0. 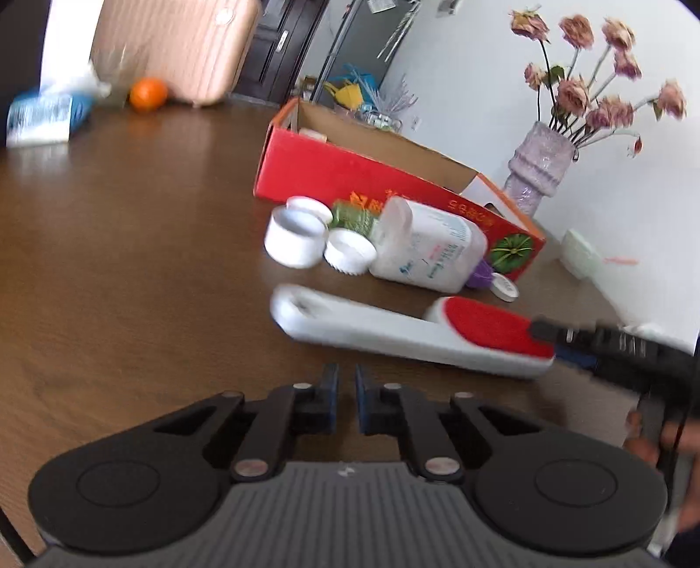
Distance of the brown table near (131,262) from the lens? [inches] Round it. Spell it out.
Seven inches.
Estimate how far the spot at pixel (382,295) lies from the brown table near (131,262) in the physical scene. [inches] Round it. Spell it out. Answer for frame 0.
Seven inches.
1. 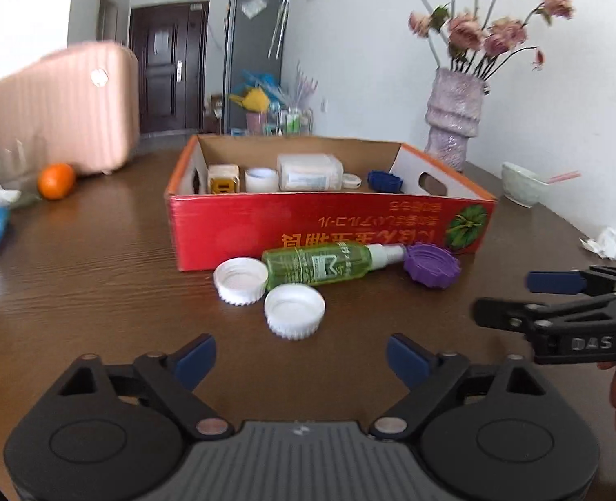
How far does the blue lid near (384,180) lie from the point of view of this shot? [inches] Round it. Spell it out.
Seventeen inches.
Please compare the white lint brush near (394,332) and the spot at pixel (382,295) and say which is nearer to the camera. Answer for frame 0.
The white lint brush near (394,332).
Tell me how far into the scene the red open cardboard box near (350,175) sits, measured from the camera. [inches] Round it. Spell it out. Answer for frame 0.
Eleven inches.
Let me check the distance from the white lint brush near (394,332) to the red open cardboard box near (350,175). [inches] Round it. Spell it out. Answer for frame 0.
Six inches.
